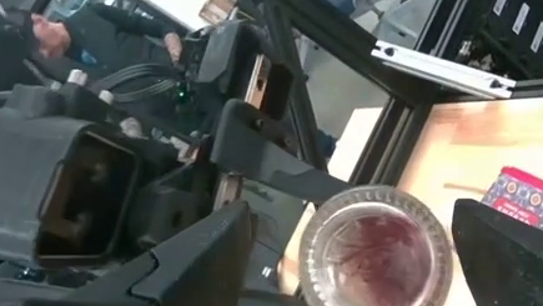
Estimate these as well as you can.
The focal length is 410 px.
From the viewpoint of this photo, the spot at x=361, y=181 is 20.1 in away.
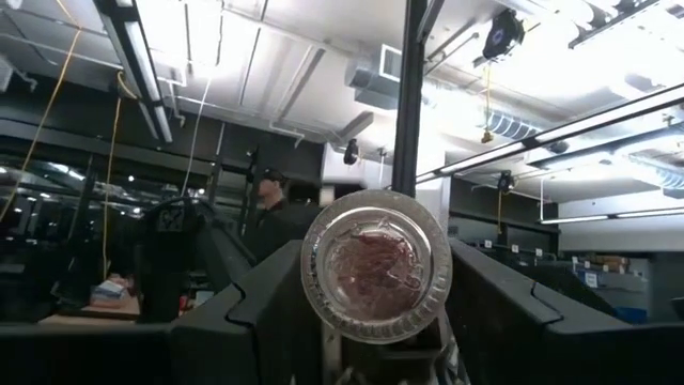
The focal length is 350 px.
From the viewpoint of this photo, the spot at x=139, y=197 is 164.2 in away.
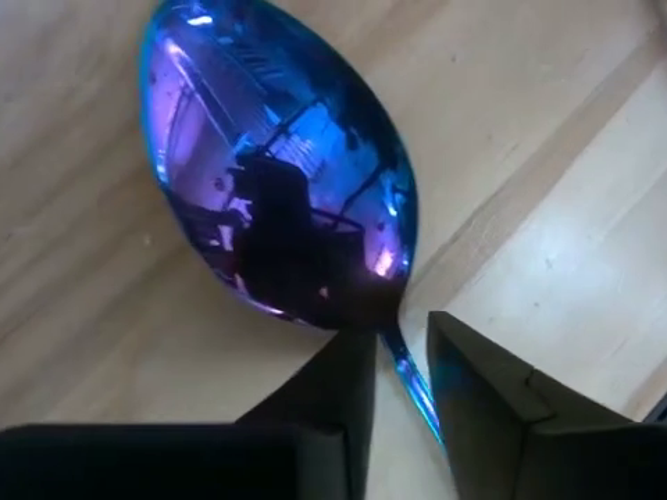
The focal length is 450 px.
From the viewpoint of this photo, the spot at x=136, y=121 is 3.0 in away.
